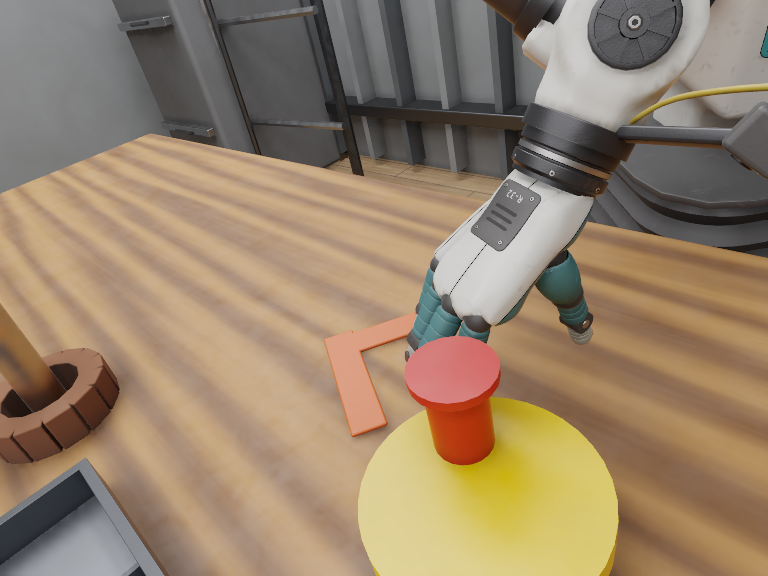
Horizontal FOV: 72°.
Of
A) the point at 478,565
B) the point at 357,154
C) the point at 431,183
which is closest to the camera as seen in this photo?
the point at 478,565

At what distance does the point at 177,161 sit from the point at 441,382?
103.9 centimetres

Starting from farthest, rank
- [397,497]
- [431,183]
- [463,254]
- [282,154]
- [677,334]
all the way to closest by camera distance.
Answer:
[282,154] > [431,183] > [677,334] > [463,254] > [397,497]

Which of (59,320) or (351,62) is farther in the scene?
(351,62)

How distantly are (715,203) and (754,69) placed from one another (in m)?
0.149

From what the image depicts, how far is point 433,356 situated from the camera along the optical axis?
287 mm

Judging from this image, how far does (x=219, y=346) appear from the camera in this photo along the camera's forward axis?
0.546 meters

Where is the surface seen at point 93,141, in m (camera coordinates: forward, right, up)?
(3.291, -1.811, 0.914)

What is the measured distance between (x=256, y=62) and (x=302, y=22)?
0.381m

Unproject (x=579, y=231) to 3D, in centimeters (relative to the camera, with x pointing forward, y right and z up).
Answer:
(31.1, 11.5, 3.3)

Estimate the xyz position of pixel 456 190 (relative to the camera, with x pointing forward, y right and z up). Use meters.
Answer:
(2.725, 0.374, 0.503)

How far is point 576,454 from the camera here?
286mm

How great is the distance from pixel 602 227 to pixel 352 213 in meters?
0.331

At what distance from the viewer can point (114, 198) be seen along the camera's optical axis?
101.6cm

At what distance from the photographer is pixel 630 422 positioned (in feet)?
1.218

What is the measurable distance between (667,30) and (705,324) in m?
0.265

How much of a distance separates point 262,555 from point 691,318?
0.381m

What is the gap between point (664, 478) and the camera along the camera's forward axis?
0.333m

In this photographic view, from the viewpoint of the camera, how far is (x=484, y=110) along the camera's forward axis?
2.474 meters

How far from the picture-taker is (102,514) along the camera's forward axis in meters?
0.391

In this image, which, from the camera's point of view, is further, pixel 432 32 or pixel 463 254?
pixel 432 32

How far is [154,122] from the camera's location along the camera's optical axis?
3513mm

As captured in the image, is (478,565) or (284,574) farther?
(284,574)
